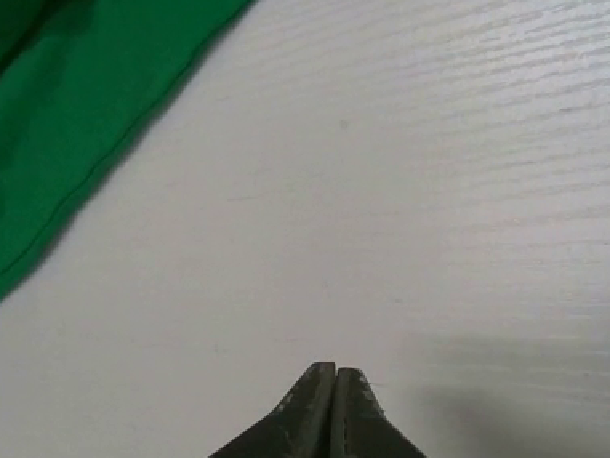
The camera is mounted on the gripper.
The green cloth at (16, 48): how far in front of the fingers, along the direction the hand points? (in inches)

6 in.

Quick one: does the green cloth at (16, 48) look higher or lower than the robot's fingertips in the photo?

Higher.

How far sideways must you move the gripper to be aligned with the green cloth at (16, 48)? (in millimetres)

Left: 134 mm.

